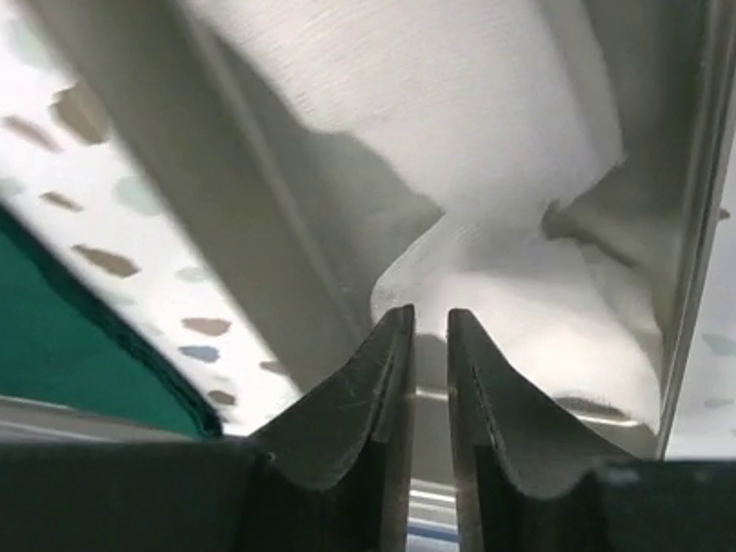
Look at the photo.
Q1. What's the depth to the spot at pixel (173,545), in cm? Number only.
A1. 4.1

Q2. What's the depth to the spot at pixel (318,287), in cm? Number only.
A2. 18.7

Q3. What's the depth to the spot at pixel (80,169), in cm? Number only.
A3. 18.2

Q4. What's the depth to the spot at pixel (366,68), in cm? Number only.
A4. 10.8

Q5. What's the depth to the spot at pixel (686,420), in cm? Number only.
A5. 20.4

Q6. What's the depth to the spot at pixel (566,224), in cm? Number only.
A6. 14.3

